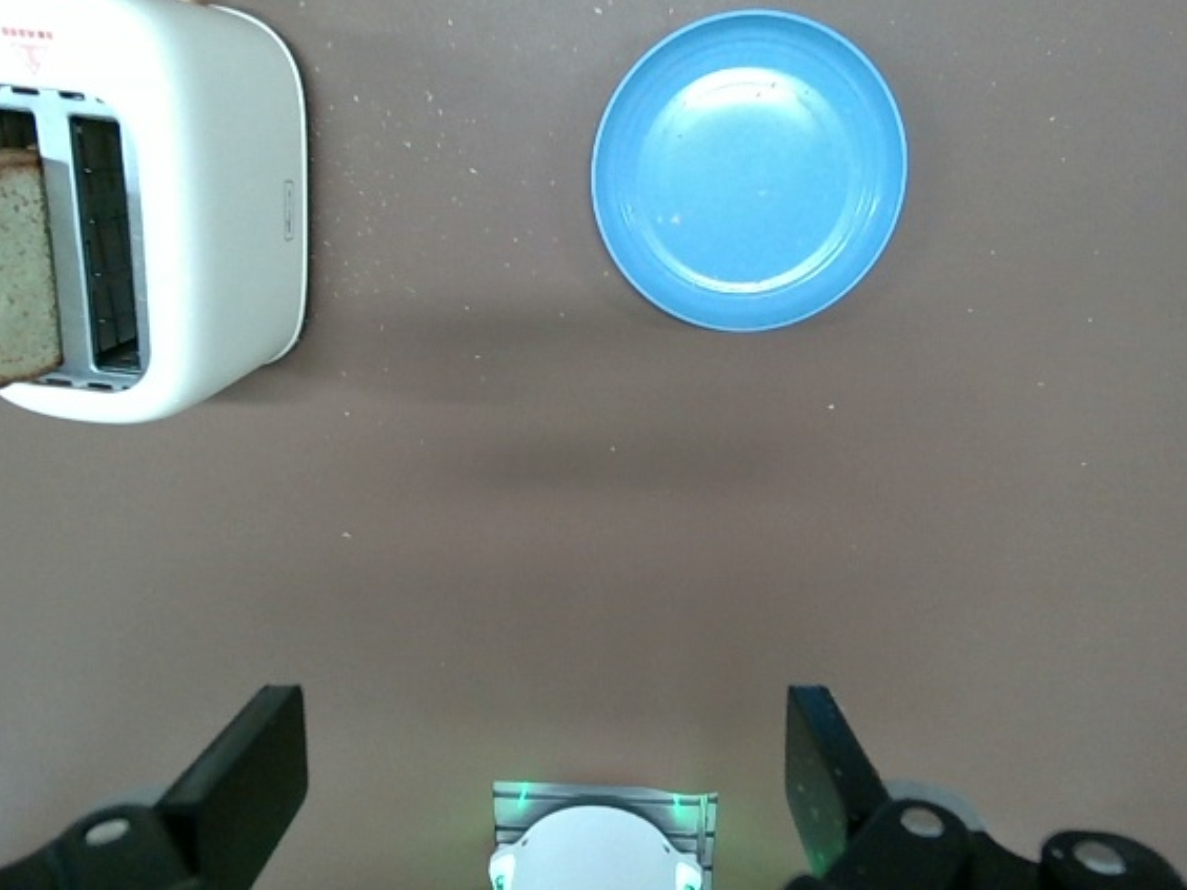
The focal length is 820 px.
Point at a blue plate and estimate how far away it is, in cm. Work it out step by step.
Location: (750, 148)
Opposite edges: (749, 11), (749, 329)
Apparent span = 329 - 11 = 318 px
Real span ≈ 19.7 cm
Depth = focal length × real span / apparent span = 820 × 19.7 / 318 = 50.8 cm
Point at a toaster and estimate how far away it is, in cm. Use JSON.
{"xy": [156, 99], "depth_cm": 38.5}
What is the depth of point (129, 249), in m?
0.44
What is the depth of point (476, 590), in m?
0.65
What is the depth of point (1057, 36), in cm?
50.6
